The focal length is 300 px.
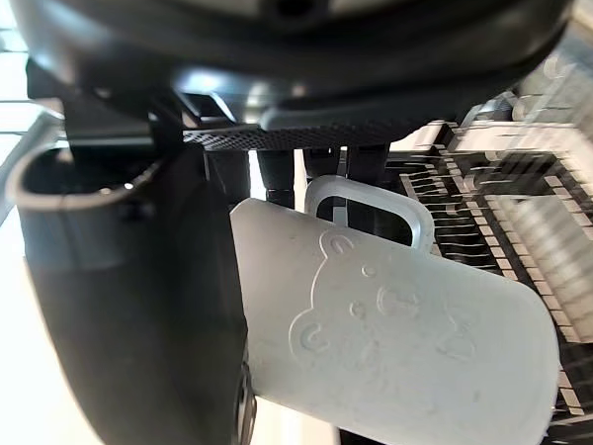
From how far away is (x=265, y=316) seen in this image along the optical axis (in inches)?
3.17

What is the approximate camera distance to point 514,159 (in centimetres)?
66.1

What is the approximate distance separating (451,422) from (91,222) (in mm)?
86

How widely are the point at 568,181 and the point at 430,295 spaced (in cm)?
77.9

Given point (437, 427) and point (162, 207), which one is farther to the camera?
point (437, 427)

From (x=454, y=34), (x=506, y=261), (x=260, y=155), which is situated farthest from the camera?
(x=506, y=261)

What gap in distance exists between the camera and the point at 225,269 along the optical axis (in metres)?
0.061

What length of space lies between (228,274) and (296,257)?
0.097ft

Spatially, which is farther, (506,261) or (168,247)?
(506,261)

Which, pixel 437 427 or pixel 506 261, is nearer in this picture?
pixel 437 427

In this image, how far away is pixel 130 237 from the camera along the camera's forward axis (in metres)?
0.042

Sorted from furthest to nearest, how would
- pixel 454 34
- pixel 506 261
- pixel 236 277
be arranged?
pixel 506 261 > pixel 236 277 > pixel 454 34

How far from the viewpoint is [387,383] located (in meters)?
0.073

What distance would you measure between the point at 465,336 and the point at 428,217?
0.182ft

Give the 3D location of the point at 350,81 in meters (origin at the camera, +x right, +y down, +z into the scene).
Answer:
(0.008, -0.022, 0.046)

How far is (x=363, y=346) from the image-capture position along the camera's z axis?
0.250 ft

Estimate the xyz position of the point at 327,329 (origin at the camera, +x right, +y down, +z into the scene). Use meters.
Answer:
(0.008, 0.029, 0.078)

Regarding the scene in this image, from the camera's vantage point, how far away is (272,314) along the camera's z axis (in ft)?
0.265

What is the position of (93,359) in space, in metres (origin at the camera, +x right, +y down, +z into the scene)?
(-0.031, 0.021, 0.044)

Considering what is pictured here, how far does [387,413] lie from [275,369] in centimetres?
3.0

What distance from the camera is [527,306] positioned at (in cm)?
8.1

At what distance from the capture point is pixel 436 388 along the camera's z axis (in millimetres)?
72
